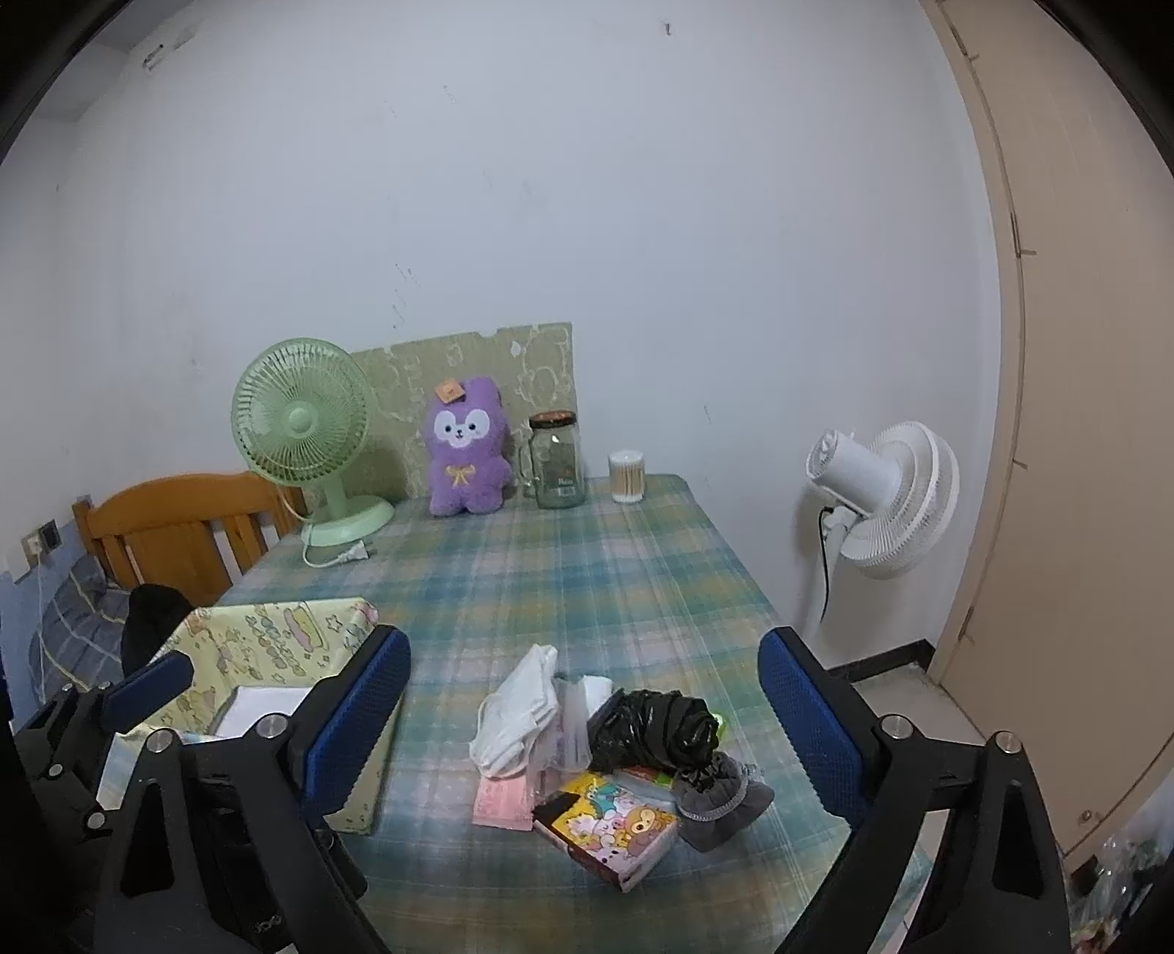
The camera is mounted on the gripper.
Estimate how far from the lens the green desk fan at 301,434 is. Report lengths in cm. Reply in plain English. The camera sees the green desk fan at 301,434 at a depth of 53.0 cm.
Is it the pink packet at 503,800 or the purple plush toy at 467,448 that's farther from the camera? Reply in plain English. Measured from the camera, the farther of the pink packet at 503,800 and the purple plush toy at 467,448 is the purple plush toy.
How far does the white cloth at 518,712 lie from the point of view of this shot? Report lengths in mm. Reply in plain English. The distance from the camera to the white cloth at 518,712 is 247 mm.
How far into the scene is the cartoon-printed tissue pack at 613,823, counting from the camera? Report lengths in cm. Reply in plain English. The cartoon-printed tissue pack at 613,823 sits 20.5 cm from the camera.
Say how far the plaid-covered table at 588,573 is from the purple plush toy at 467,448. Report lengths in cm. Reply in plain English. The plaid-covered table at 588,573 and the purple plush toy at 467,448 are 29.3 cm apart.
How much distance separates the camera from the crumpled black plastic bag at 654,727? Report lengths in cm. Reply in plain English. The depth of the crumpled black plastic bag at 654,727 is 21.9 cm.
